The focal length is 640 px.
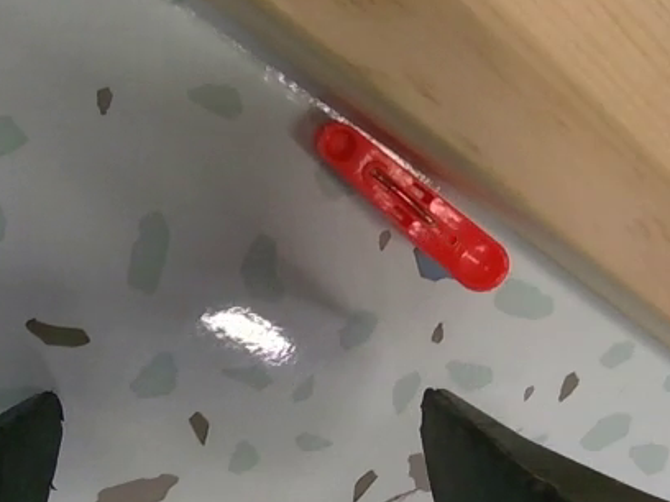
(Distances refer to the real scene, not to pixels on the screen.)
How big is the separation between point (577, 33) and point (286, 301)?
0.295ft

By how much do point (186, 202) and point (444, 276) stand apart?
0.232 ft

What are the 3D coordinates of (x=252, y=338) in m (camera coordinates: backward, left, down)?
(-0.159, 0.021, 0.022)

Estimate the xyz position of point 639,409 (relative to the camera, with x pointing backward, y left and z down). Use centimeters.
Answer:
(-21.8, -10.1, 5.3)

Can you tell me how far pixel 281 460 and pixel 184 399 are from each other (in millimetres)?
36

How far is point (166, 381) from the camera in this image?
0.155m

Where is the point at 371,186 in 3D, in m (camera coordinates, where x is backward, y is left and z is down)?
(-0.137, -0.007, -0.013)

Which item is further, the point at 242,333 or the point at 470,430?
the point at 242,333

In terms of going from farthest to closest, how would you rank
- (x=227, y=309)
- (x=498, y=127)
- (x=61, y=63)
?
(x=227, y=309) > (x=61, y=63) > (x=498, y=127)

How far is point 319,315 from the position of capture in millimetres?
163

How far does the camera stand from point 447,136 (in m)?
0.098

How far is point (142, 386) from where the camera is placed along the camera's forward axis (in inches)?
6.03

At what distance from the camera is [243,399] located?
0.164 metres

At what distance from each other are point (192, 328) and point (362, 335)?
0.045m

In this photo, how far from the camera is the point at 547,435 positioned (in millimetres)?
209

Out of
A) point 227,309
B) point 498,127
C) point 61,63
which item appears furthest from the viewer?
point 227,309

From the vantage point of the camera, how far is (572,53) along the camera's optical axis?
15.3 centimetres

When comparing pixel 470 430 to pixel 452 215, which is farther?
pixel 452 215

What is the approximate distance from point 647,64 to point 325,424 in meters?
0.121

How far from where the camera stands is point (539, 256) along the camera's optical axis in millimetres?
179

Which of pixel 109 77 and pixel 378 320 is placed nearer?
pixel 109 77

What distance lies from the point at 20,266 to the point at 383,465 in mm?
117

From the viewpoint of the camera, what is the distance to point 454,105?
9.6cm
